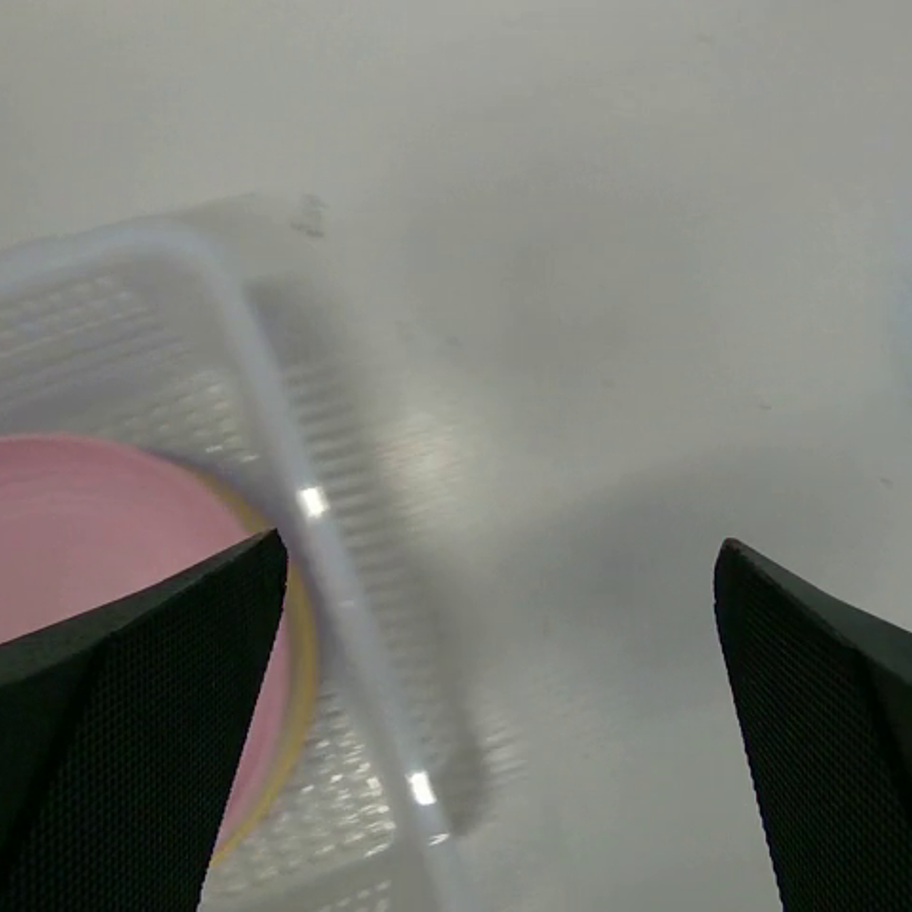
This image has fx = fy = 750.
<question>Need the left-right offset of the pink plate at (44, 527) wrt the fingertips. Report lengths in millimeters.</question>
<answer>From here, 221 mm left.</answer>
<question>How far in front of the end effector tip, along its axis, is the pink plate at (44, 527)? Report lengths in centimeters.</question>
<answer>That'd be 11.1 cm.</answer>
